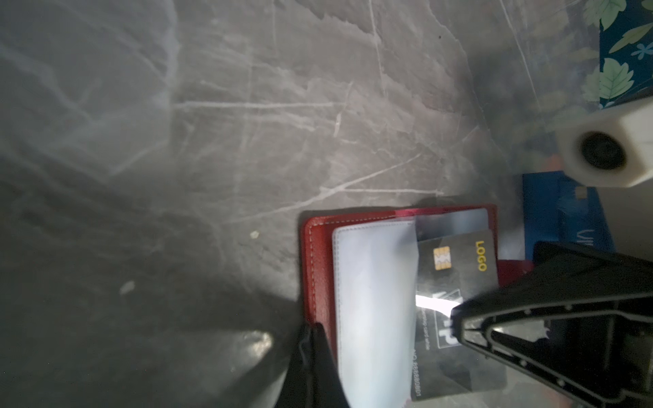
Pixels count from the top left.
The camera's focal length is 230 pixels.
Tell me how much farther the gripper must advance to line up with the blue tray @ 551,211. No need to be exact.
About 13cm
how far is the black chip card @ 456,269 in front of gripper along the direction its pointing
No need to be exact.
About 3cm
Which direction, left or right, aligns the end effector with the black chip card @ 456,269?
Right
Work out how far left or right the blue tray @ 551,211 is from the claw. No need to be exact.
Right by 22cm
